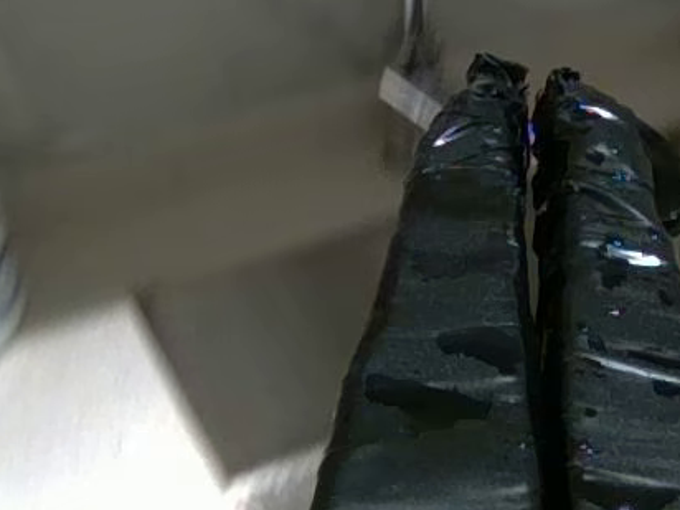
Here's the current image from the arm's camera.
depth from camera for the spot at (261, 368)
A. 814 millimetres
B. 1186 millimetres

A. 814 millimetres

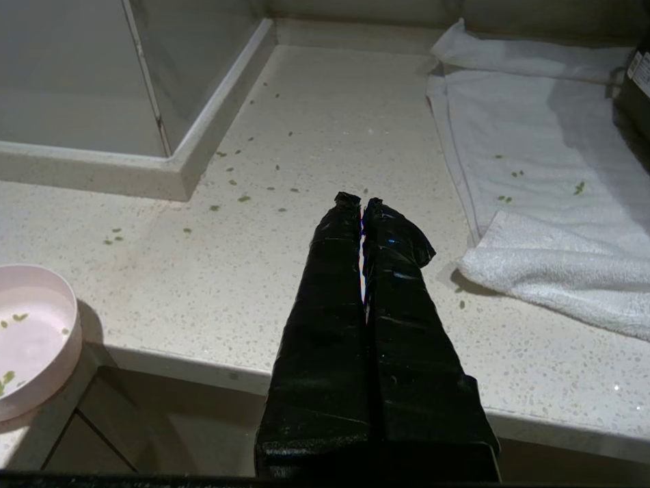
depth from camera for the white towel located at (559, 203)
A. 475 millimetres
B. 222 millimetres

A. 475 millimetres

